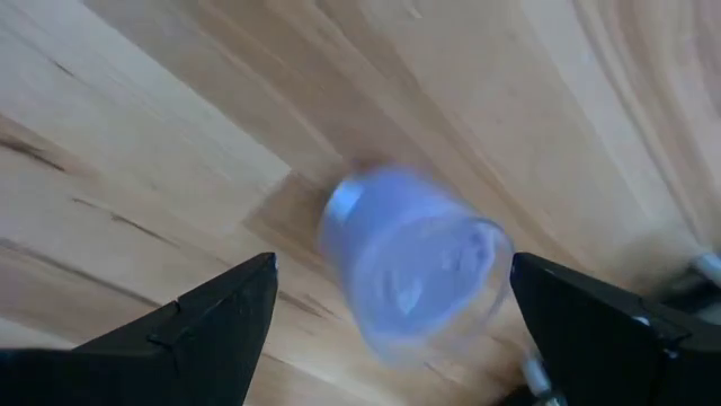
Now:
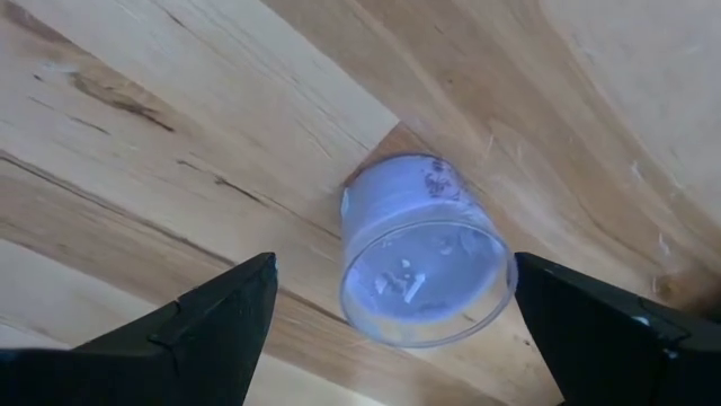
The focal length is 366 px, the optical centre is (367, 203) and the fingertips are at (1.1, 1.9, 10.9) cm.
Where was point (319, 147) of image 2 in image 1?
[218, 191]
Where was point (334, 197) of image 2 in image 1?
[234, 237]
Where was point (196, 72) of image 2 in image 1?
[87, 119]
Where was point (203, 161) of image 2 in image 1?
[98, 200]
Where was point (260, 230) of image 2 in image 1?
[161, 264]
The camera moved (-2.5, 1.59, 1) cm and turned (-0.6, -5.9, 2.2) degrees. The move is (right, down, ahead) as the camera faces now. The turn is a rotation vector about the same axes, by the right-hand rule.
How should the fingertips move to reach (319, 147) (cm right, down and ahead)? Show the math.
In image 1: (218, 191)
Lens distortion: small
With the camera's turn undone = (218, 191) rotated by (0.6, 5.9, -2.2) degrees = (260, 192)
Shift in x = 260 - 319 = -59 px
Pixels from centre = 260 - 367 = -107 px
Depth = (focal length * move right - pixels from centre * move ahead) / shift = (366 * (-2.5) - (-107) * 1) / (-59) = (-915 - (-107)) / (-59) = -808 / (-59) = 13.7 cm
Right of the camera = (x - centre x) * depth / focal length = (319 - 367) * 13.7 / 366 = -1.8 cm
Down from the camera = (y - centre y) * depth / focal length = (147 - 203) * 13.7 / 366 = -2.1 cm
From the fingertips = (right, down, depth) - fingertips = (-1.8, -2.1, 13.7) - (1.1, 1.9, 10.9) = (-2.9, -4.0, 2.8) cm
Is that point where the fingertips would close? no
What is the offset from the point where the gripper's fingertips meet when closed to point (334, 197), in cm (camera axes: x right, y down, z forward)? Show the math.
In image 1: (234, 237)
Lens distortion: small
With the camera's turn undone = (234, 237) rotated by (0.6, 5.9, -2.2) degrees = (277, 236)
Shift in x = 277 - 334 = -57 px
Pixels from centre = 277 - 367 = -90 px
Depth = (focal length * move right - pixels from centre * move ahead) / shift = (366 * (-2.5) - (-90) * 1) / (-57) = (-915 - (-90)) / (-57) = -825 / (-57) = 14.5 cm
Right of the camera = (x - centre x) * depth / focal length = (334 - 367) * 14.5 / 366 = -1.3 cm
Down from the camera = (y - centre y) * depth / focal length = (197 - 203) * 14.5 / 366 = -0.2 cm
From the fingertips = (right, down, depth) - fingertips = (-1.3, -0.2, 14.5) - (1.1, 1.9, 10.9) = (-2.4, -2.1, 3.6) cm
Is that point where the fingertips would close? no
